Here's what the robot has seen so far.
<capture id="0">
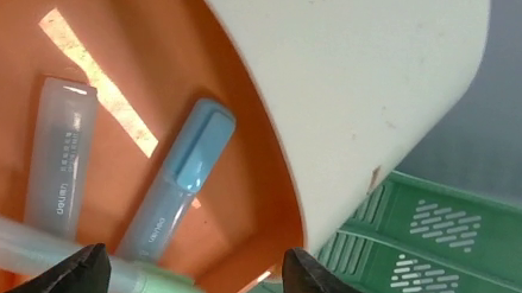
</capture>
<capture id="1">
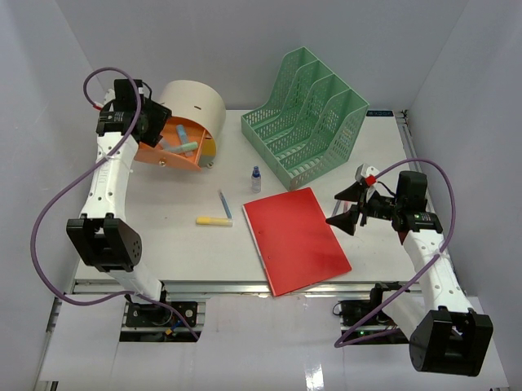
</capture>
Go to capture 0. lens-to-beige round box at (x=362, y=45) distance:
0.195 m
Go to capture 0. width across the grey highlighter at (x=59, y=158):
0.022 m
